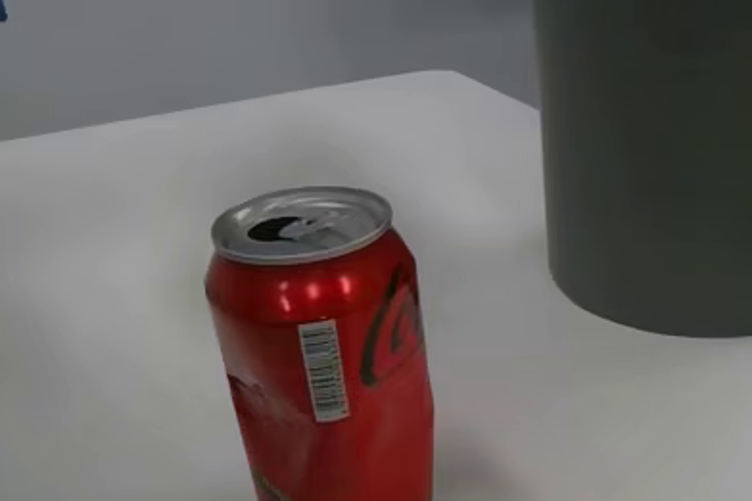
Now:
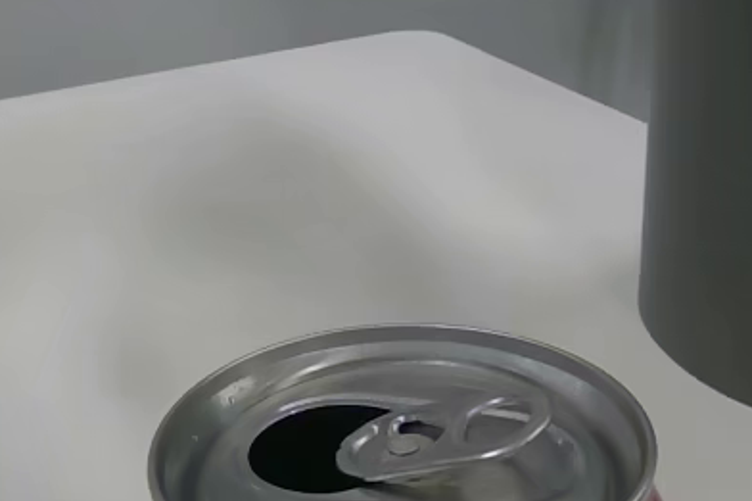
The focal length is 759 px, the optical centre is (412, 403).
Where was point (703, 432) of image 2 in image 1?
[569, 335]
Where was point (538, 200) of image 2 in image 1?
[501, 194]
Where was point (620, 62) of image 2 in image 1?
hidden
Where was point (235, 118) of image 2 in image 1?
[280, 134]
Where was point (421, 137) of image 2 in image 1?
[423, 150]
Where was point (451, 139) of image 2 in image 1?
[447, 151]
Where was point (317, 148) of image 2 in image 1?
[341, 157]
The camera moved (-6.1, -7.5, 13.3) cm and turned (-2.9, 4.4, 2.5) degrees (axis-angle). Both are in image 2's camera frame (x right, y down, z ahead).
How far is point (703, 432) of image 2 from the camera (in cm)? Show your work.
In image 1: (569, 335)
Lens distortion: small
Without the rotation = (569, 335) rotated by (2.9, -4.4, -2.5) degrees = (506, 292)
Parallax in x = 506 − 703 = -197 px
Pixels from centre = 506 − 412 = 94 px
Depth = (focal length × move right − pixels from centre × move ahead) / parallax = (759 × (-6.1) − 94 × 13.3) / (-197) = (-4629.9 − 1250.2) / (-197) = -5880.1 / (-197) = 29.8 cm
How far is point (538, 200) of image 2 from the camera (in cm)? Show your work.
In image 1: (501, 194)
Lens distortion: small
Without the rotation = (501, 194) rotated by (2.9, -4.4, -2.5) degrees = (433, 151)
Parallax in x = 433 − 538 = -105 px
Pixels from centre = 433 − 412 = 21 px
Depth = (focal length × move right − pixels from centre × move ahead) / parallax = (759 × (-6.1) − 21 × 13.3) / (-105) = (-4629.9 − 279.3) / (-105) = -4909.2 / (-105) = 46.8 cm
